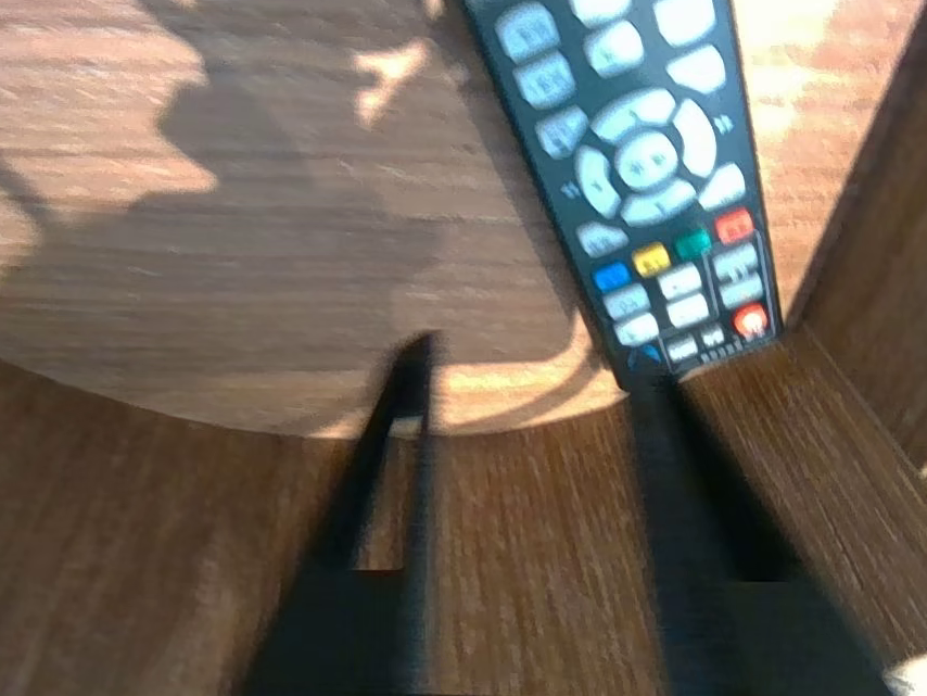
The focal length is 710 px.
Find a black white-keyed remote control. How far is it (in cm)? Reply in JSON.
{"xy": [612, 58], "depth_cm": 14.0}
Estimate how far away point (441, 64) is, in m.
0.16
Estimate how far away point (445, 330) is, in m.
0.20
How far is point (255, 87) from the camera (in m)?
0.16
